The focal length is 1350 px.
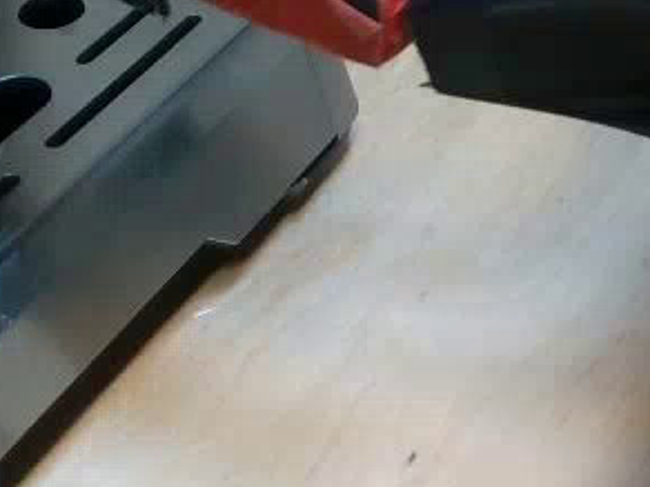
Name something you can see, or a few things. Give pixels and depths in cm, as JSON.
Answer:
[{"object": "espresso machine", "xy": [123, 199], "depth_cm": 34.3}]

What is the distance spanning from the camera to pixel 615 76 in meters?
0.218

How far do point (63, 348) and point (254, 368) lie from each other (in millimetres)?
59

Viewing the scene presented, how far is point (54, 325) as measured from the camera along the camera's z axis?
0.325m

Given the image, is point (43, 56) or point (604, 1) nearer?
point (604, 1)

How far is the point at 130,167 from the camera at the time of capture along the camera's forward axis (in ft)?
1.143

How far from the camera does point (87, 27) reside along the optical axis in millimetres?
390

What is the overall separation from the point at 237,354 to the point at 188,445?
32 mm

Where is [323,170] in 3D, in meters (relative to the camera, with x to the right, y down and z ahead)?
(0.000, -0.023, 0.428)

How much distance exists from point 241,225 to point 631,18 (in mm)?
191

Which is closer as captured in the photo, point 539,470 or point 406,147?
point 539,470

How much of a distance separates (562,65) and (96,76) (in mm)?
184

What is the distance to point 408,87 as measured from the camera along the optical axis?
45.9 cm

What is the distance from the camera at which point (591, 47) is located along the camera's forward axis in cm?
21.4

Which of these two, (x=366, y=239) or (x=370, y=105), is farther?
(x=370, y=105)

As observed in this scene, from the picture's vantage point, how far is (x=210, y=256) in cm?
40.0

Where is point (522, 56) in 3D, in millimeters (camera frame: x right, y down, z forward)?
(33, -31, 221)

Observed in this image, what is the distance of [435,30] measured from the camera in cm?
22.4
